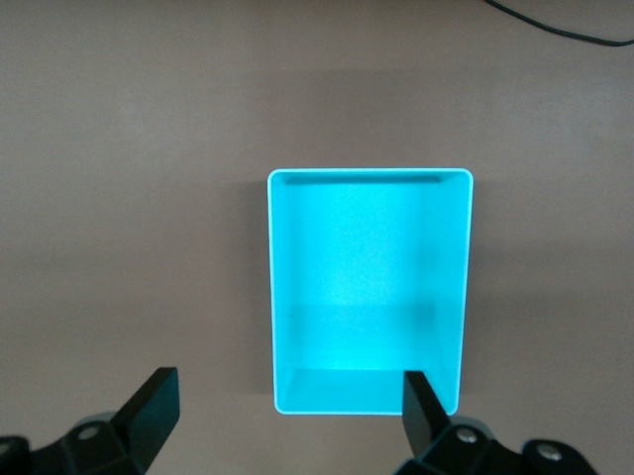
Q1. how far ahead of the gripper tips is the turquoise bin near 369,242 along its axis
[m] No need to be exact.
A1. 0.40 m.

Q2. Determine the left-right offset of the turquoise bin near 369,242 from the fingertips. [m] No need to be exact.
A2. Right 0.09 m.

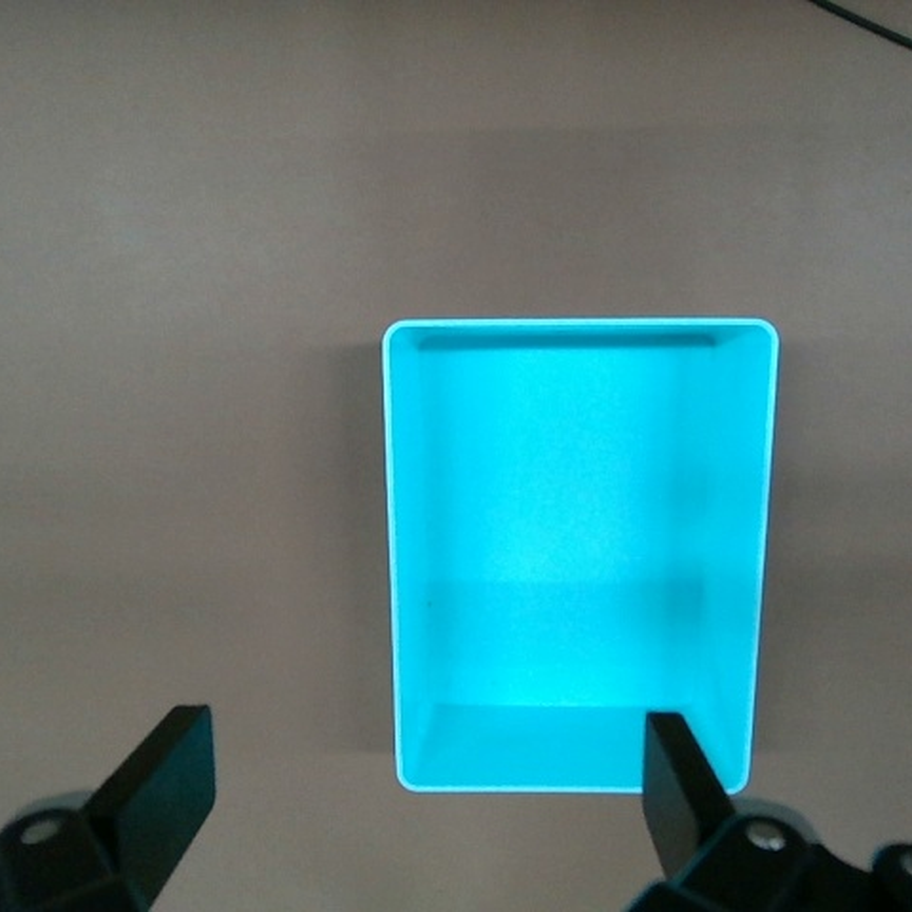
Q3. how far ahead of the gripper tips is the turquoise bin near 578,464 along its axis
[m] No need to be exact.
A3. 0.40 m.

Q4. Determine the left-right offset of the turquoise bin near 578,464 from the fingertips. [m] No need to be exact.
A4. Right 0.09 m.

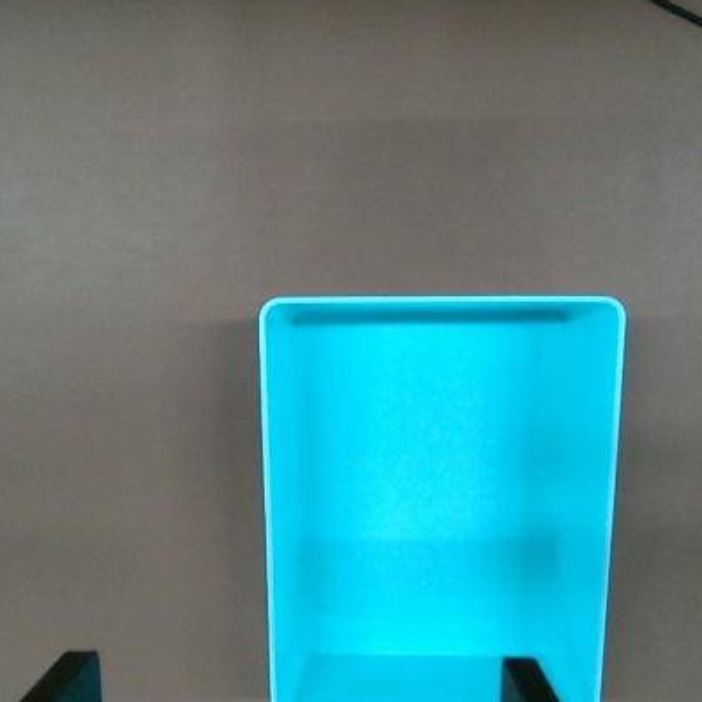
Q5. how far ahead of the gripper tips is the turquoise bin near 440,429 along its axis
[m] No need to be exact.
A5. 0.40 m.

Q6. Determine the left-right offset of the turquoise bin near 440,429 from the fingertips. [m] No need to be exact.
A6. Right 0.09 m.

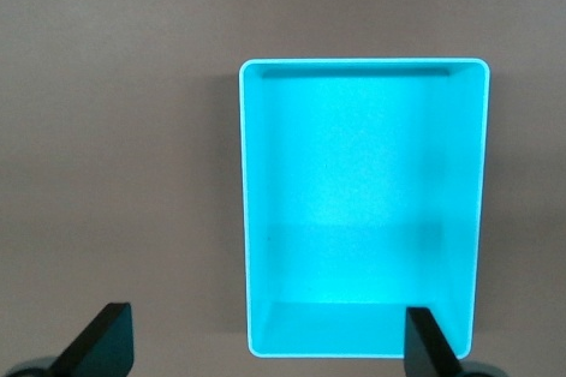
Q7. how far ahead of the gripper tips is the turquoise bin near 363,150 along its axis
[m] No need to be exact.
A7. 0.40 m.

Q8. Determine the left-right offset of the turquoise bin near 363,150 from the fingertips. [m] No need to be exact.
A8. Right 0.09 m.

